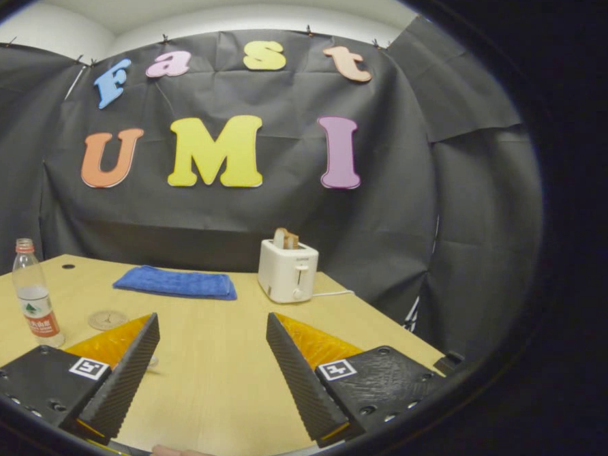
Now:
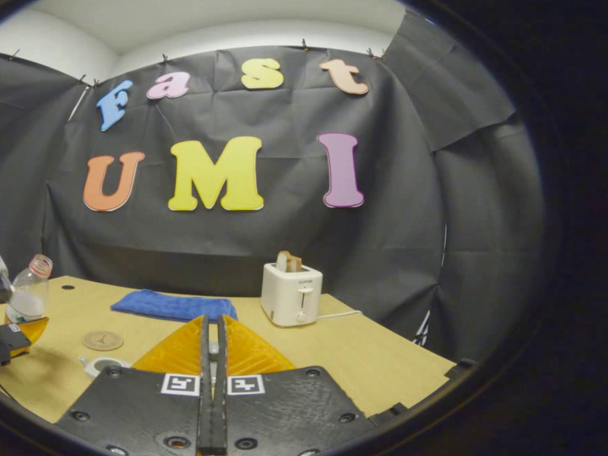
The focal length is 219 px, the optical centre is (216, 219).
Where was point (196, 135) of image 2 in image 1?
[196, 112]
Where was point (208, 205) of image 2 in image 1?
[207, 181]
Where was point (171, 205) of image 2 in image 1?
[170, 181]
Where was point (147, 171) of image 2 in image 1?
[146, 147]
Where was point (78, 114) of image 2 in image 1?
[74, 92]
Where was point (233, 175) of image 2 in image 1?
[233, 152]
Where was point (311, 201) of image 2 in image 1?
[308, 180]
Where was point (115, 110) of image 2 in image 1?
[113, 88]
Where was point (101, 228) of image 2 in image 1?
[100, 204]
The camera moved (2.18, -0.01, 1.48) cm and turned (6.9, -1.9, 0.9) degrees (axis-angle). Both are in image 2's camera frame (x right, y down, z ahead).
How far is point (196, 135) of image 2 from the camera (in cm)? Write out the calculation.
Same point in image 1: (196, 112)
Lens distortion: too large to triangulate
Depth by eye ≈ 87.2 cm
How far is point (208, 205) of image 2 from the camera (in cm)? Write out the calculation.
Same point in image 1: (207, 181)
Lens distortion: small
Corrected for the turn = (207, 181) rotated by (-6.9, 1.9, -0.9) degrees = (214, 208)
Disparity in x = 214 - 208 = 6 px, too small to triangulate
Depth by eye ≈ 81.3 cm
